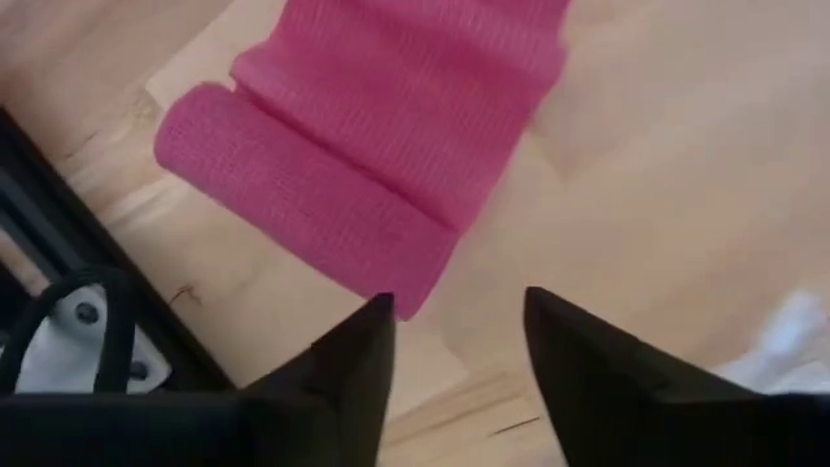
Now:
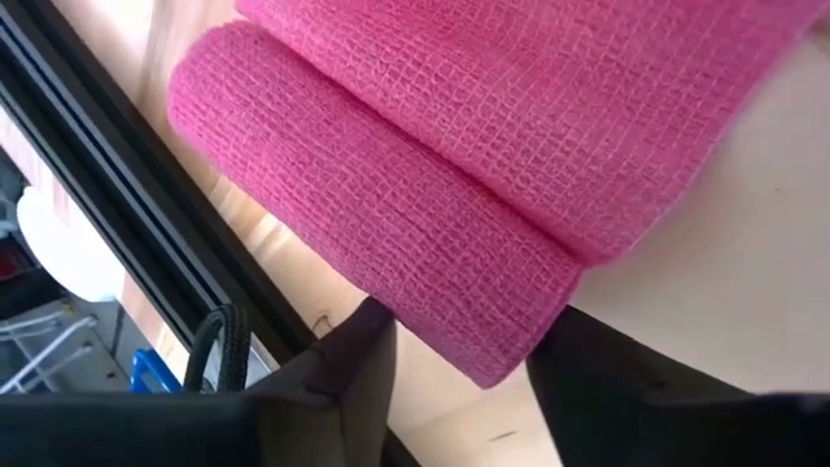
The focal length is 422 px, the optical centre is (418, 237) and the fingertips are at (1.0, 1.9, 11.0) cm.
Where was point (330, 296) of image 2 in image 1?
[201, 271]
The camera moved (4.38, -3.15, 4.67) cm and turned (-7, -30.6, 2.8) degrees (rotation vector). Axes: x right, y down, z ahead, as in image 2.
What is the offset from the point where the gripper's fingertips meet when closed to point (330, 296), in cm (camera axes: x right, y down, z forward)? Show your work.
In image 1: (201, 271)
Lens distortion: small
Corrected for the turn = (201, 271) rotated by (7, 30.6, -2.8) degrees = (444, 221)
Parallax in x = 444 - 330 = 114 px
Pixels from centre = 444 - 418 = 26 px
Depth = (focal length × move right - pixels from centre × move ahead) / parallax = (422 × 4.38 - 26 × 4.67) / 114 = (1848.36 - 121.42) / 114 = 1726.94 / 114 = 15.1 cm
Right of the camera = (x - centre x) × depth / focal length = (330 - 418) × 15.1 / 422 = -3.1 cm
Down from the camera = (y - centre y) × depth / focal length = (296 - 237) × 15.1 / 422 = 2.1 cm
Offset = (right, down, depth) - fingertips = (-3.1, 2.1, 15.1) - (1.0, 1.9, 11.0) = (-4.1, 0.2, 4.1) cm
Would closing now pinch that exact spot? no
